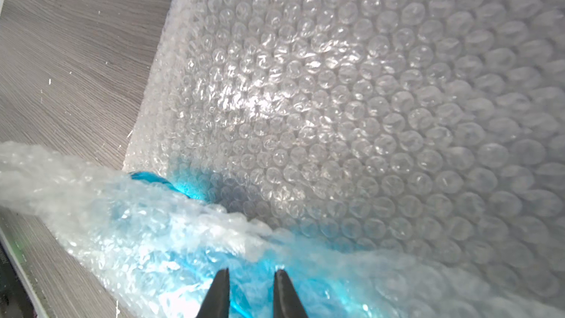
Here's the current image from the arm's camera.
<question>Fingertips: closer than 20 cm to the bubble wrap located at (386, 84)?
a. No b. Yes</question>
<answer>b.</answer>
